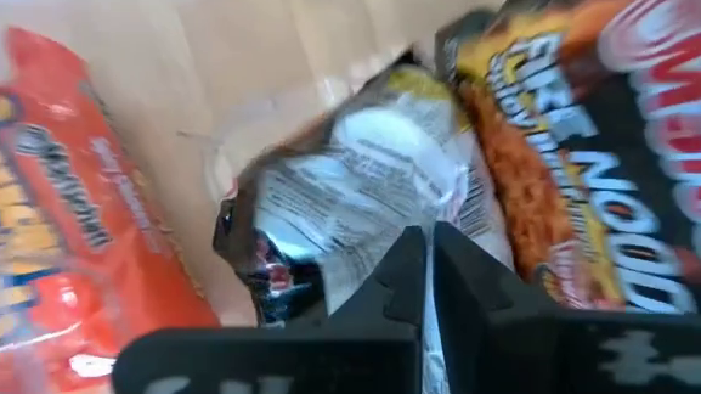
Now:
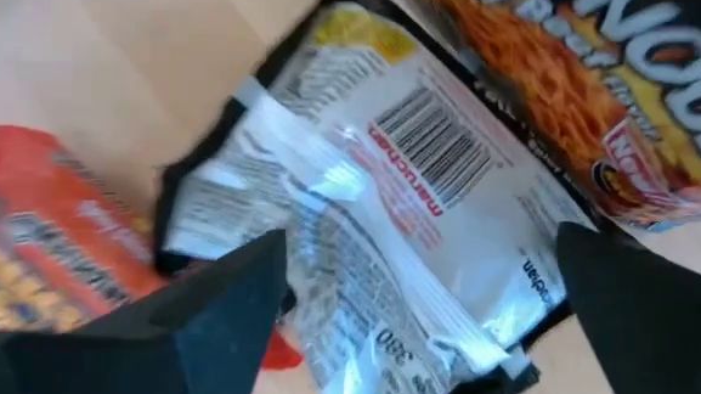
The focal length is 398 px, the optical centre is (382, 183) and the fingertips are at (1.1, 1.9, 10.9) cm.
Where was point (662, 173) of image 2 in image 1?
[586, 285]
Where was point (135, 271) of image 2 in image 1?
[120, 217]
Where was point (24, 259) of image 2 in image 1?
[19, 169]
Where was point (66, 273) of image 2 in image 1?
[55, 196]
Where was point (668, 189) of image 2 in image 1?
[585, 297]
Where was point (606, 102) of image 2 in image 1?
[565, 223]
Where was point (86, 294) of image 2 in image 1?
[68, 223]
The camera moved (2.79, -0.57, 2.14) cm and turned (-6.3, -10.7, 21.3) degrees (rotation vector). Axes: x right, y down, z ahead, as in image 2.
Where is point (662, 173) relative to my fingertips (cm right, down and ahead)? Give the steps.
In image 1: (586, 285)
Lens distortion: small
With the camera's turn undone = (586, 285) rotated by (6.3, 10.7, -21.3) degrees = (705, 146)
Parallax in x = 705 − 662 = 43 px
Pixels from centre = 705 − 382 = 323 px
Depth = (focal length × move right − pixels from centre × move ahead) / parallax = (398 × 2.79 − 323 × 2.14) / 43 = (1110.42 − 691.22) / 43 = 419.2 / 43 = 9.7 cm
Right of the camera = (x − centre x) × depth / focal length = (662 − 382) × 9.7 / 398 = 6.8 cm
Down from the camera = (y − centre y) × depth / focal length = (173 − 183) × 9.7 / 398 = -0.2 cm
Offset = (right, down, depth) − fingertips = (6.8, -0.2, 9.7) − (1.1, 1.9, 10.9) = (5.7, -2.1, -1.2) cm
Between the fingers? no
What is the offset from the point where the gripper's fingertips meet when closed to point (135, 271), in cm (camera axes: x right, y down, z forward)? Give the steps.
In image 1: (120, 217)
Lens distortion: small
With the camera's turn undone = (120, 217) rotated by (6.3, 10.7, -21.3) degrees = (236, 243)
Parallax in x = 236 − 135 = 101 px
Pixels from centre = 236 − 382 = -146 px
Depth = (focal length × move right − pixels from centre × move ahead) / parallax = (398 × 2.79 − (-146) × 2.14) / 101 = (1110.42 − (-312.44)) / 101 = 1422.86 / 101 = 14.1 cm
Right of the camera ≈ -8.9 cm
Down from the camera ≈ 3.2 cm
Offset = (right, down, depth) − fingertips = (-8.9, 3.2, 14.1) − (1.1, 1.9, 10.9) = (-10.0, 1.3, 3.2) cm
Between the fingers? no
